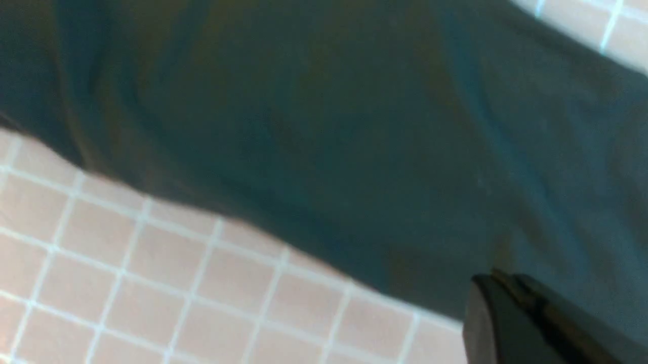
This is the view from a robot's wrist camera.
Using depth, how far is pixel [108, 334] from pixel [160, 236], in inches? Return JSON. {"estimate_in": 2.7}
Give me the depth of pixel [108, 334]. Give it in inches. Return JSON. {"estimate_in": 11.3}
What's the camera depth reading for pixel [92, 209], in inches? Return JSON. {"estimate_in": 11.2}
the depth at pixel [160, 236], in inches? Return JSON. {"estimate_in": 11.3}
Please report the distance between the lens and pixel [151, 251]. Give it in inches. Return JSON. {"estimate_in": 11.3}
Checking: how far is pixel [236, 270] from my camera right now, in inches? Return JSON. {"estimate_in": 11.2}
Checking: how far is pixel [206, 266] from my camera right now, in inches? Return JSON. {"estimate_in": 11.2}
